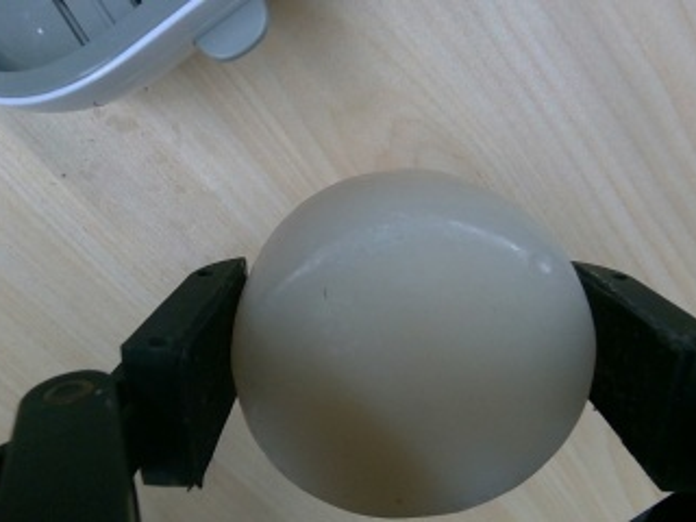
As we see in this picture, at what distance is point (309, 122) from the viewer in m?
0.168

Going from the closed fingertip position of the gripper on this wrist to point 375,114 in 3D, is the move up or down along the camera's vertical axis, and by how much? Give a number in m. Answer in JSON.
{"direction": "up", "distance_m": 0.059}

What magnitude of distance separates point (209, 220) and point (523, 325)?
13.1 centimetres

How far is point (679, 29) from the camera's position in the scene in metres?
0.165

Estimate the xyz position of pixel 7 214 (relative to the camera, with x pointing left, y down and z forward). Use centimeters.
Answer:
(12.2, -1.7, 17.2)

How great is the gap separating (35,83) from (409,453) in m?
0.109

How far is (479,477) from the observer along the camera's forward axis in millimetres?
84

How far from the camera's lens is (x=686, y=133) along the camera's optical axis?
17.6 cm

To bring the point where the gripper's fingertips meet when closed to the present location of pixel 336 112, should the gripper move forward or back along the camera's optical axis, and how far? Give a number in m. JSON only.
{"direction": "forward", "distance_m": 0.056}

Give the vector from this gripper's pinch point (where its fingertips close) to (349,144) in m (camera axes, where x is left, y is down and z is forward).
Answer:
(0.012, -0.049, 0.059)

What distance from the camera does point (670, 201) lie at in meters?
0.184

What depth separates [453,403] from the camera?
0.079 metres

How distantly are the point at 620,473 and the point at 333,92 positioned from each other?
221 millimetres

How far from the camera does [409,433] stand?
81mm

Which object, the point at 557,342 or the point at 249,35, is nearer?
the point at 557,342

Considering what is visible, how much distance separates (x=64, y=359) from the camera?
190 mm

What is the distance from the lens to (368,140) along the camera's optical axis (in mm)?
171

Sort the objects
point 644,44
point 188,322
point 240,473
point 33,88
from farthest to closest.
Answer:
1. point 240,473
2. point 644,44
3. point 33,88
4. point 188,322

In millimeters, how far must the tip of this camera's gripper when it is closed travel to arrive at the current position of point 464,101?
91

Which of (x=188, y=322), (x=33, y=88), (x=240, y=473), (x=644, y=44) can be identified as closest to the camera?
(x=188, y=322)

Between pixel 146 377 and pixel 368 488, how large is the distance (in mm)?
45

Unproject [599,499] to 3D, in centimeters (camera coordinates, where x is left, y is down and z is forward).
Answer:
(-12.4, 11.8, 22.8)

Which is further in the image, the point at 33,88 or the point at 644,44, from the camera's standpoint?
the point at 644,44

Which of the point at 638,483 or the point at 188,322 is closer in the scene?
the point at 188,322

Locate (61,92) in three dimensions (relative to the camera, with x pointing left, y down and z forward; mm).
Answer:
(60, -36, 101)

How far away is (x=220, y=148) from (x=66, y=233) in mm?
65

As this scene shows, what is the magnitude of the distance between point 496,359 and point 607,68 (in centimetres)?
14.4
